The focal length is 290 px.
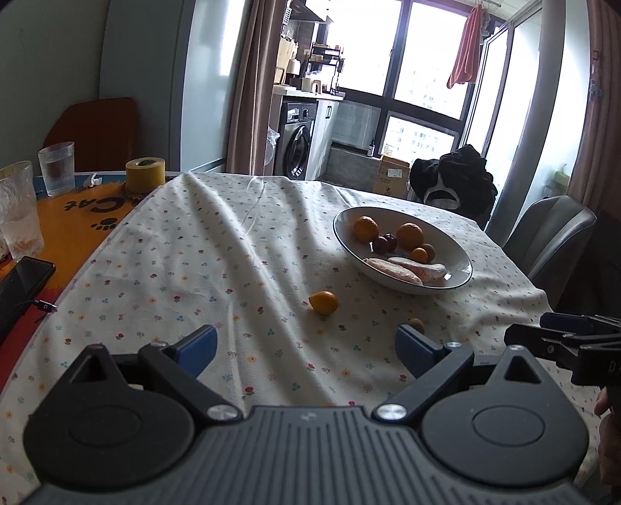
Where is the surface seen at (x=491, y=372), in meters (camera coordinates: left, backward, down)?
(-0.063, -0.078, 0.039)

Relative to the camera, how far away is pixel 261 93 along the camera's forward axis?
3.968 feet

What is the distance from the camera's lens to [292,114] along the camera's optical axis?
1.688 meters

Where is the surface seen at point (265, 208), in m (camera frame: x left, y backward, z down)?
(0.071, -0.483, -0.086)

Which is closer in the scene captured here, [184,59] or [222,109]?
[184,59]

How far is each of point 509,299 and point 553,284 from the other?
2.691 feet

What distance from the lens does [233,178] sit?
58.8cm

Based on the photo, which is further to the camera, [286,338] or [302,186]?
[302,186]

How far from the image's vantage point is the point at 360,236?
412 millimetres

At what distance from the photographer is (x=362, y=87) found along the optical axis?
8.483 ft

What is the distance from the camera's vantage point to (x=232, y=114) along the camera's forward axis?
115.7cm

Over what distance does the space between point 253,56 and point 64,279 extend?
3.952 feet

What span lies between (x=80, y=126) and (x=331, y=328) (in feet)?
3.966

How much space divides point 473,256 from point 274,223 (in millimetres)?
366

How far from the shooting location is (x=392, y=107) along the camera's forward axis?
2.548 m

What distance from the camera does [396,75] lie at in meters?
2.357

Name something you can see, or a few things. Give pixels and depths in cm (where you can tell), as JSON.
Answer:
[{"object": "brown kiwi", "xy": [416, 324]}, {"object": "grey chair", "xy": [550, 237], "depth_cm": 92.0}, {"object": "phone", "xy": [23, 280]}, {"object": "small orange kumquat", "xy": [324, 302], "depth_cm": 29.1}]

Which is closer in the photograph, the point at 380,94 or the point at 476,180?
the point at 476,180
